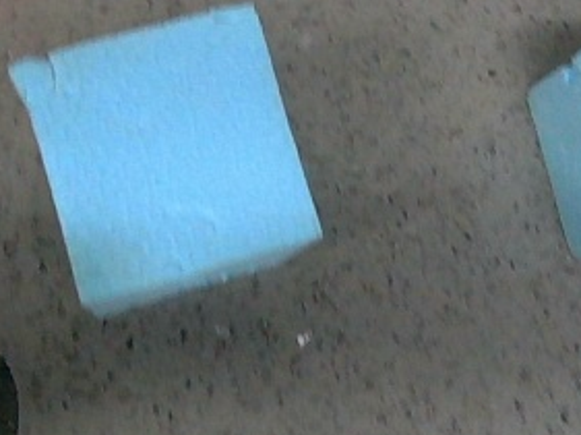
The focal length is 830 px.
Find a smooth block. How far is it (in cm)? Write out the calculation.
Position in the image: (170, 158)
Endpoints: (130, 32), (206, 281)
Span in pixels = sqrt((206 - 130)^2 + (281 - 32)^2) = 260 px
Physical span: about 6.0 cm
Distance = focal length * physical span / span in pixels = 830 * 6.0 / 260 = 19.2 cm
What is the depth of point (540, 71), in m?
0.28
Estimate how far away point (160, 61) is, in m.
0.19
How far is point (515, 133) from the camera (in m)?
0.27
